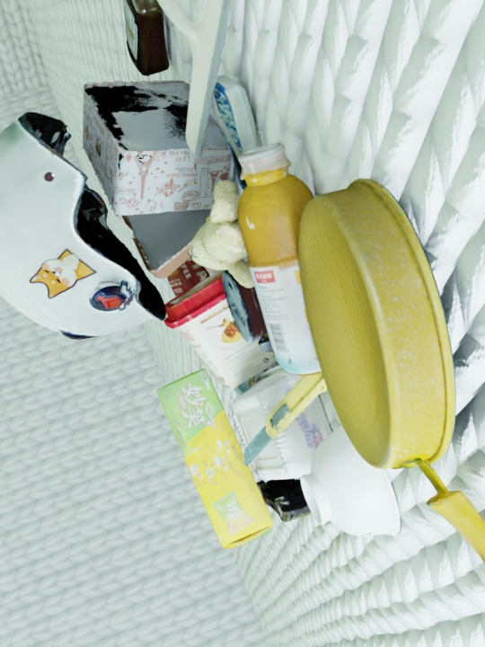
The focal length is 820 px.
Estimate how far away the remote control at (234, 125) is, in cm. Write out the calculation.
Opposite edges: (214, 87), (243, 186)
True size across the line of sight ~ 9.7 cm
Size in pixels = sqrt((243 - 214)**2 + (186 - 87)**2) = 103 px
Distance = focal length * true size / size in pixels = 820 * 9.7 / 103 = 77.2 cm
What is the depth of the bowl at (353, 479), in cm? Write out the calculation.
Opposite edges: (342, 428), (342, 531)
True size across the line of sight ~ 9.9 cm
Size in pixels = 531 - 428 = 103 px
Distance = focal length * true size / size in pixels = 820 * 9.9 / 103 = 78.8 cm
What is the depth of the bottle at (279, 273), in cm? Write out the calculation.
Opposite edges: (278, 143), (290, 373)
True size across the line of sight ~ 19.0 cm
Size in pixels = sqrt((290 - 278)**2 + (373 - 143)**2) = 230 px
Distance = focal length * true size / size in pixels = 820 * 19.0 / 230 = 67.7 cm
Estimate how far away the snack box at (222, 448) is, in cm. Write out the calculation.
Opposite edges: (180, 379), (250, 540)
True size across the line of sight ~ 22.3 cm
Size in pixels = sqrt((250 - 180)**2 + (540 - 379)**2) = 176 px
Distance = focal length * true size / size in pixels = 820 * 22.3 / 176 = 103.9 cm
